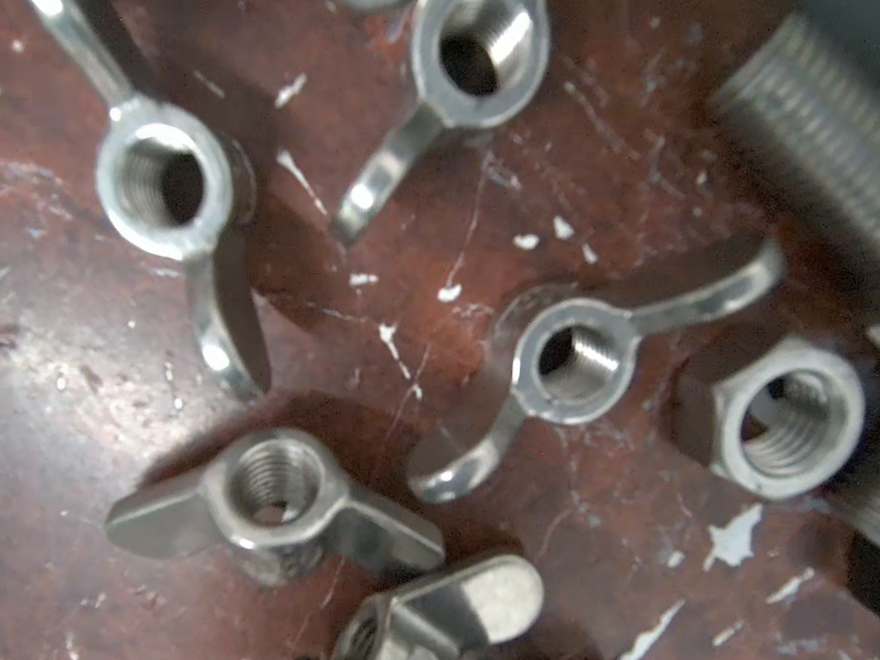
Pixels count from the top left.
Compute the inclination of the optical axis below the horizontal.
About 78 degrees.
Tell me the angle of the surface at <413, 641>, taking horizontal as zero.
About 38 degrees.
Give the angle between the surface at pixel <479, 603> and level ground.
About 9 degrees.
